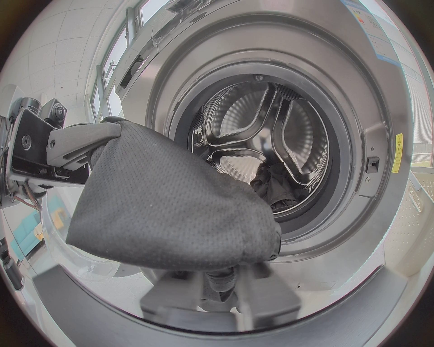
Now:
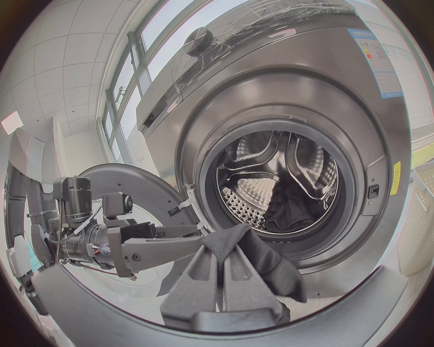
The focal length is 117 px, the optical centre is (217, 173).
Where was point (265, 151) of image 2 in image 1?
[251, 126]
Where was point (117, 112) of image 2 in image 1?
[106, 88]
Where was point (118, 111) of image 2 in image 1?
[107, 87]
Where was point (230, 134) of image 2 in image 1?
[202, 81]
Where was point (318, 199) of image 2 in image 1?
[303, 184]
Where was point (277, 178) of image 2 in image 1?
[263, 158]
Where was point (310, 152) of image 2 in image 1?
[299, 136]
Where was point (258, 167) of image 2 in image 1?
[242, 143]
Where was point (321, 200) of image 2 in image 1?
[307, 186]
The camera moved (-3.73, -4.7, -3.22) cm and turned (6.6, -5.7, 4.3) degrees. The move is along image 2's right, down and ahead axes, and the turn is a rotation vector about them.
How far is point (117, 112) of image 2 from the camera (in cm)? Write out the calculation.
Match in image 1: (106, 88)
Lens distortion: too large to triangulate
Depth ~ 181.2 cm
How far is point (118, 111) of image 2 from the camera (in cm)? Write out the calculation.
Match in image 1: (107, 87)
Lens distortion: too large to triangulate
Depth ~ 178.5 cm
